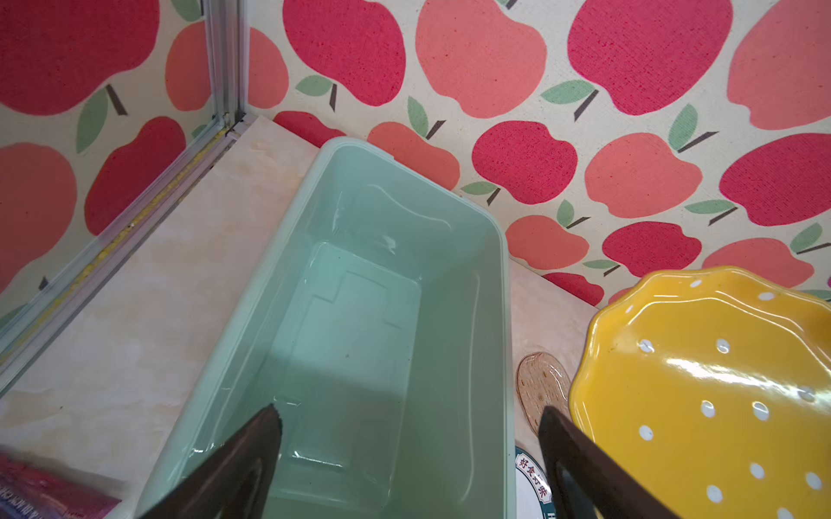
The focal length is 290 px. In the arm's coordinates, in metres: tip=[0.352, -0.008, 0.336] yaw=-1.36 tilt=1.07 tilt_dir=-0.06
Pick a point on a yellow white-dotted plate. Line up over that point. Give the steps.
Yellow white-dotted plate: at (699, 398)
Going straight down, the gripper lands at: (288, 437)
Gap right in the picture ≈ 0.211 m
Gap up in the picture ≈ 0.014 m
Picture right, in the arm's axes = (cos(yaw), sin(yaw)) = (cos(-1.36), sin(-1.36)) = (0.209, -0.978)
Picture up, in the arm's axes = (-sin(yaw), cos(yaw)) = (0.978, 0.209)
Move = gap right · picture right + gap up · picture up = 0.211 · (0.209, -0.978) + 0.014 · (0.978, 0.209) = (0.058, -0.203) m
New position = tip + move = (0.352, -0.008) + (0.058, -0.203) = (0.410, -0.211) m
Length of the move = √(0.058² + (-0.203)²) = 0.211 m
Lined up before moving (within 0.02 m)? 0.211 ≥ 0.02, so no
